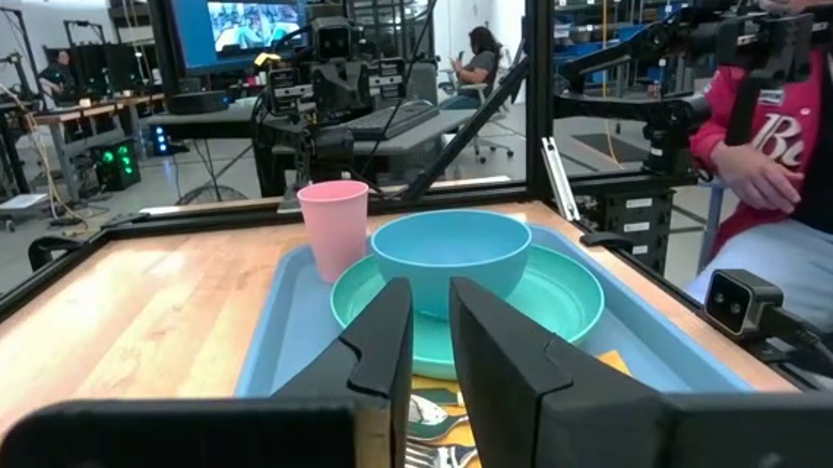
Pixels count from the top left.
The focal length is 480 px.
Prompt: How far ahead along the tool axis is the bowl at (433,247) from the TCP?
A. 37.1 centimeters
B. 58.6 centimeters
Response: A.

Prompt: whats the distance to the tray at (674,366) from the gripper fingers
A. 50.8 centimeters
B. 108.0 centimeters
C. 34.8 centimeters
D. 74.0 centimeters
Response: C.

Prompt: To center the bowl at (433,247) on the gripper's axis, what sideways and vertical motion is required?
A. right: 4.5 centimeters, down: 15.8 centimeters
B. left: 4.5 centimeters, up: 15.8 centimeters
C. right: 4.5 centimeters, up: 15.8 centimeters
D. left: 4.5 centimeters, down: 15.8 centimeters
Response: A.

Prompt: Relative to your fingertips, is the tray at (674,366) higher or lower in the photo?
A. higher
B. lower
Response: B.

